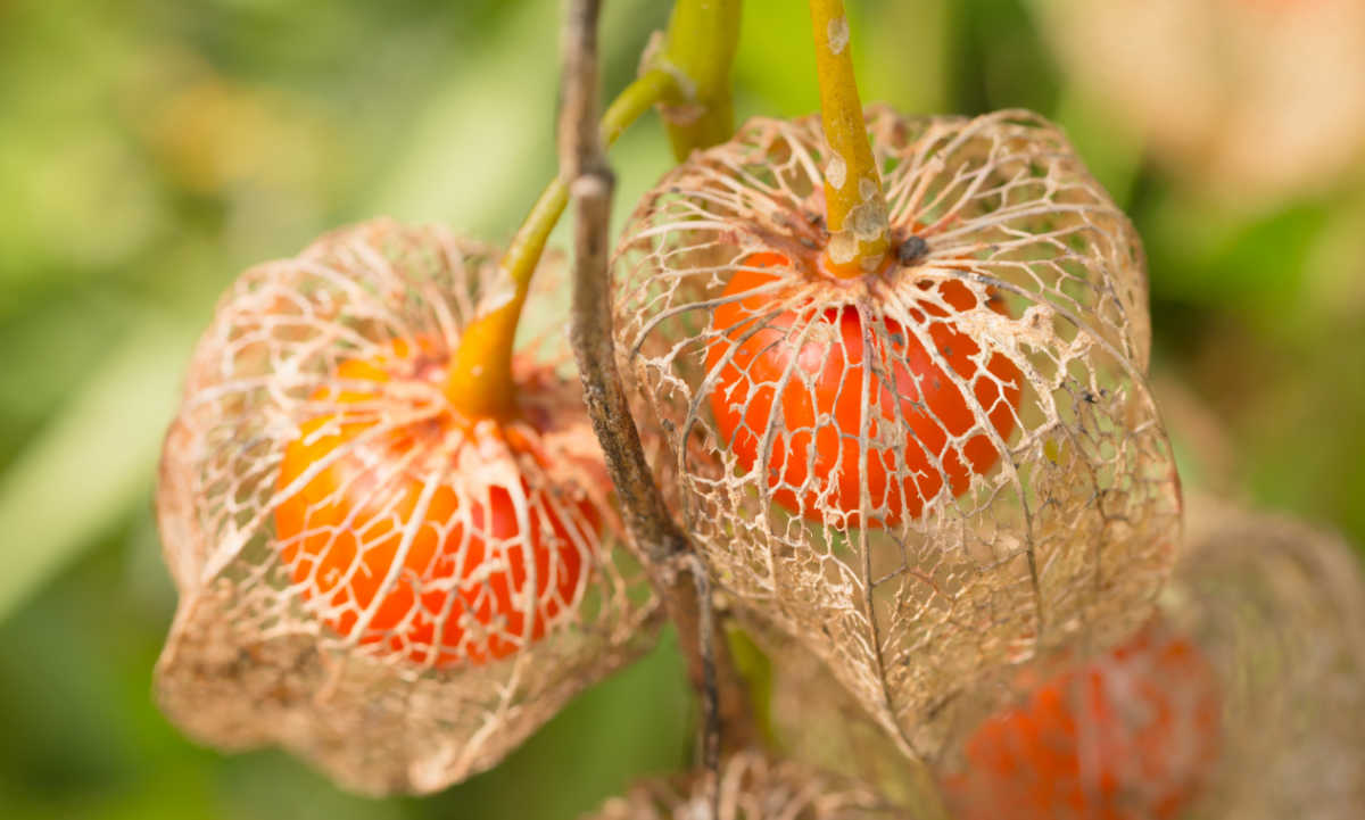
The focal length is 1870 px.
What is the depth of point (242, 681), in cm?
11.5
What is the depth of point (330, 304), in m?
0.116
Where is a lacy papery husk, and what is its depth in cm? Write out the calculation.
Location: (926, 321)
Opposite edges: (745, 130), (1057, 643)
Size in the image = sqrt((1057 - 745)^2 + (643 - 130)^2) = 600 px
Physical size: about 3.2 cm
Distance = focal length * physical size / size in the image = 1870 * 3.2 / 600 = 10.0 cm
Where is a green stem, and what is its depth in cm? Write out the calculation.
Location: (519, 265)
Opposite edges: (456, 407), (655, 68)
Size in the image = sqrt((655 - 456)^2 + (407 - 68)^2) = 393 px
Physical size: about 2.2 cm
Distance = focal length * physical size / size in the image = 1870 * 2.2 / 393 = 10.5 cm
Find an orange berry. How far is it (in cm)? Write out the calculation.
Location: (422, 528)
Opposite edges: (299, 436), (553, 621)
Size in the image = sqrt((553 - 299)^2 + (621 - 436)^2) = 314 px
Physical size: about 1.8 cm
Distance = focal length * physical size / size in the image = 1870 * 1.8 / 314 = 10.7 cm
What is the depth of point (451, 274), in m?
0.119
